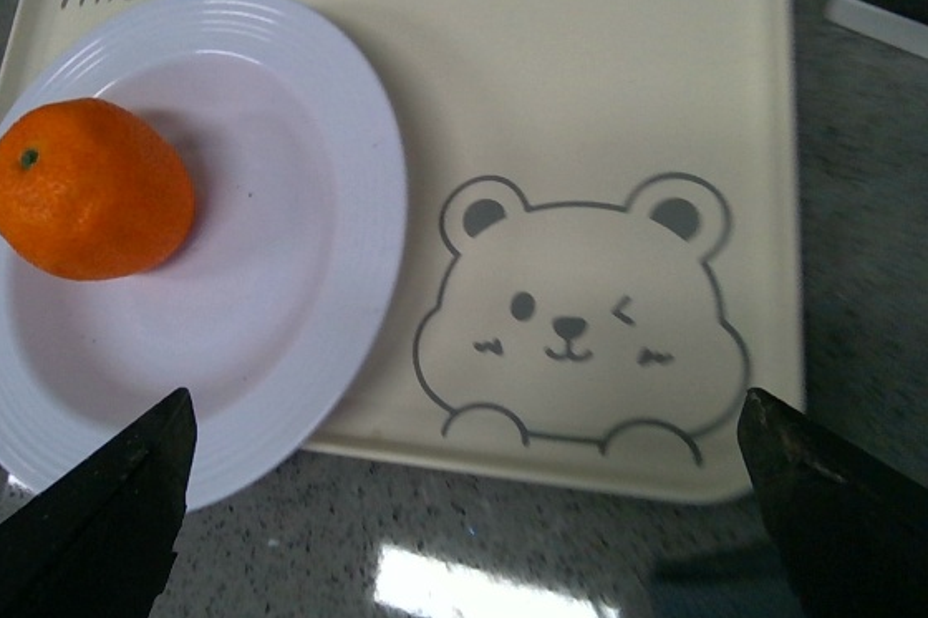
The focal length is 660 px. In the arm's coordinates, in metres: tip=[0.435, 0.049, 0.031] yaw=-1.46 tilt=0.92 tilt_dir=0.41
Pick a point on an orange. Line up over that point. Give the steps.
Orange: pixel (90, 196)
Spot straight below the gripper: (564, 453)
Error right in the picture ~ -0.153 m
Error up in the picture ~ 0.086 m
Picture right, in the arm's axes = (cos(yaw), sin(yaw)) = (cos(-1.46), sin(-1.46)) = (0.111, -0.994)
Picture up, in the arm's axes = (-sin(yaw), cos(yaw)) = (0.994, 0.111)
Move = error right * picture right + error up * picture up = -0.153 * (0.111, -0.994) + 0.086 * (0.994, 0.111) = (0.069, 0.162) m
New position = tip + move = (0.435, 0.049) + (0.069, 0.162) = (0.504, 0.211) m
Distance to move = sqrt(0.069**2 + 0.162**2) = 0.176 m
Lined up to begin with (within 0.02 m)? 0.176 >= 0.02, so no
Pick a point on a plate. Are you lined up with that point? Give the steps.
Plate: pixel (259, 320)
Spot straight below the gripper: (564, 453)
Error right in the picture ~ -0.116 m
Error up in the picture ~ 0.052 m
Picture right, in the arm's axes = (cos(yaw), sin(yaw)) = (cos(-1.46), sin(-1.46)) = (0.111, -0.994)
Picture up, in the arm's axes = (-sin(yaw), cos(yaw)) = (0.994, 0.111)
Move = error right * picture right + error up * picture up = -0.116 * (0.111, -0.994) + 0.052 * (0.994, 0.111) = (0.039, 0.121) m
New position = tip + move = (0.435, 0.049) + (0.039, 0.121) = (0.474, 0.170) m
Distance to move = sqrt(0.039**2 + 0.121**2) = 0.127 m
Lined up (within 0.02 m)? 0.127 >= 0.02, so no
